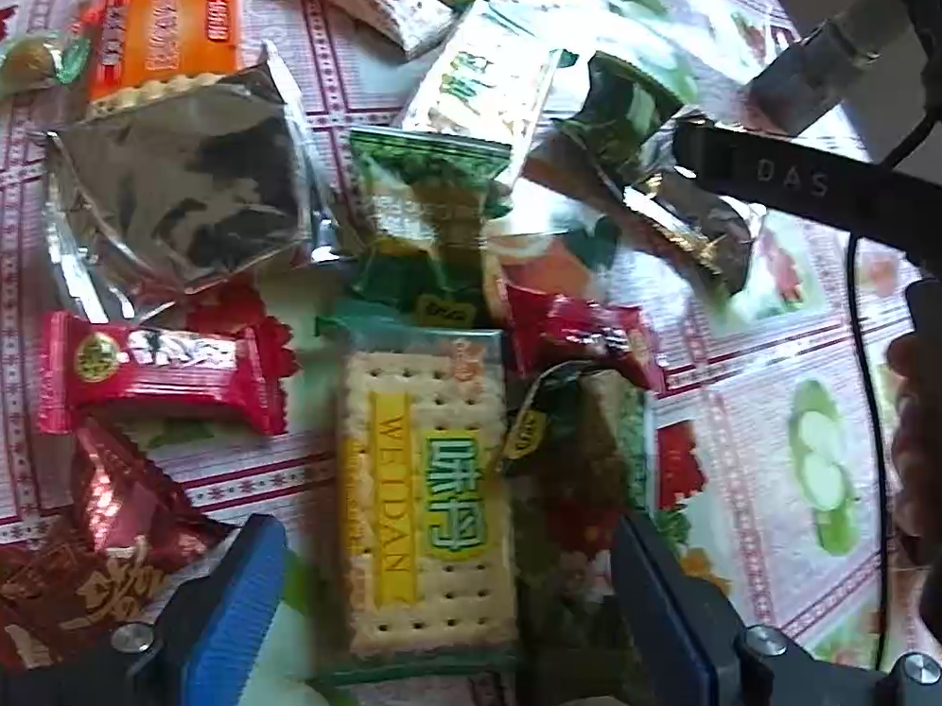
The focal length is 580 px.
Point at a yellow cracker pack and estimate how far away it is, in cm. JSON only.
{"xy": [418, 500], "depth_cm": 15.3}
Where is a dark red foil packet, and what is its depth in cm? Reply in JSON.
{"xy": [93, 559], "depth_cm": 11.0}
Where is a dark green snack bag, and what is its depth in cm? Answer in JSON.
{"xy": [580, 510], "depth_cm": 18.6}
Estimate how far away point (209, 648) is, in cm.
7.6
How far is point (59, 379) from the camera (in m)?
0.12
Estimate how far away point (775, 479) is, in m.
0.22
